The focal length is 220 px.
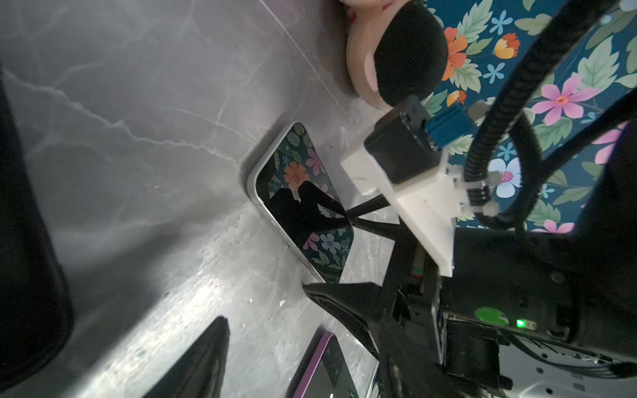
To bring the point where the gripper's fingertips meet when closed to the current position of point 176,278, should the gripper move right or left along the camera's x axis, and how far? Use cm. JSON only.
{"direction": "left", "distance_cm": 6.4}

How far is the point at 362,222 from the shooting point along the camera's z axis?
0.660 ft

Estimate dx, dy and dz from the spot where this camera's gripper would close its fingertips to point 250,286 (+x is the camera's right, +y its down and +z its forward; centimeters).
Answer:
(-3.6, 0.1, 5.3)

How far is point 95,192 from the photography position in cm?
8.7

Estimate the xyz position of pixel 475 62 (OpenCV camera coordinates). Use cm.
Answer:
(33.0, -25.5, 43.2)

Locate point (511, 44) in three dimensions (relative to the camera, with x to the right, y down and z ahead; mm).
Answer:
(368, -262, 396)

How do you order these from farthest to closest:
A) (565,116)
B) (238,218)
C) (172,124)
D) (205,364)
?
(565,116), (238,218), (172,124), (205,364)

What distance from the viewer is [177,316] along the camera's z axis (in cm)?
11.1

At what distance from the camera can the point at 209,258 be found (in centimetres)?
12.4

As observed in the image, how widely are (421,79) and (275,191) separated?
17.9 cm

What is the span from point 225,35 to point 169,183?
0.089m

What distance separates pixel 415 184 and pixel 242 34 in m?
0.135

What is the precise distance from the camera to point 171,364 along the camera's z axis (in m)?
0.109

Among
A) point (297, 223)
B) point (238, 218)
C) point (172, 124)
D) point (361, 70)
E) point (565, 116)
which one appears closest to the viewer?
point (172, 124)

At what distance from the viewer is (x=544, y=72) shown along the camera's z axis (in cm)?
6.3

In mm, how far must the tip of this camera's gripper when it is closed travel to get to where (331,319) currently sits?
156

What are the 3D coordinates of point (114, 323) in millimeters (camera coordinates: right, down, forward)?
(-79, 47, 91)

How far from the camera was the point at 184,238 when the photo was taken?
114 mm

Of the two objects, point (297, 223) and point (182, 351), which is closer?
point (182, 351)

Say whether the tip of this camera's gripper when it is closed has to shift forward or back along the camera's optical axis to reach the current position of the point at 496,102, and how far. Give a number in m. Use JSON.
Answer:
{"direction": "back", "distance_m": 0.020}

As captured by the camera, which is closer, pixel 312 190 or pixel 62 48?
pixel 62 48

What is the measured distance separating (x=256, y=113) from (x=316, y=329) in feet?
0.604

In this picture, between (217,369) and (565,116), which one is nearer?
(217,369)

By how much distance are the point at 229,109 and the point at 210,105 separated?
0.041 feet

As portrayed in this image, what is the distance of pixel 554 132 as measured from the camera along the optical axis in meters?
0.413

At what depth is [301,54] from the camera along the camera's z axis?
0.189m

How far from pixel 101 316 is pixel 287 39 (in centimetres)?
19.5
